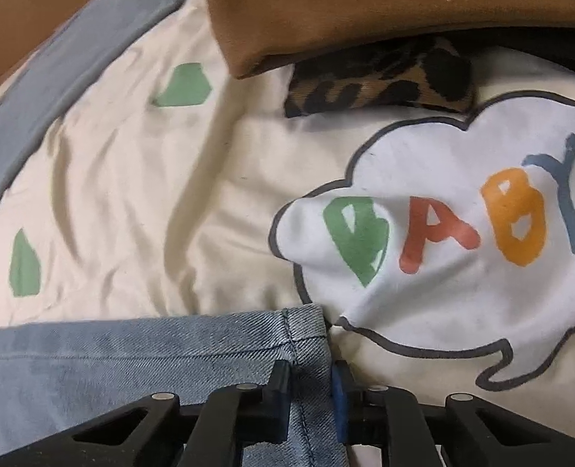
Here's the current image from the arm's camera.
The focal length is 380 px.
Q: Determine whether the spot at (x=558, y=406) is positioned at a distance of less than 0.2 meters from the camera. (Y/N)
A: Y
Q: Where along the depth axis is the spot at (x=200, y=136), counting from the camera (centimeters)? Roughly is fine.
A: 23 centimeters
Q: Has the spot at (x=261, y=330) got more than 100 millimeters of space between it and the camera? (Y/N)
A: Y
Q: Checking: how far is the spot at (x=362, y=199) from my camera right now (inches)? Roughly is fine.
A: 6 inches
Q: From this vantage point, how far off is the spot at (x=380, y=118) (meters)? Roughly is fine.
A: 0.18 meters
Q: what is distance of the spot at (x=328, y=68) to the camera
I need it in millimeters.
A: 188 millimeters
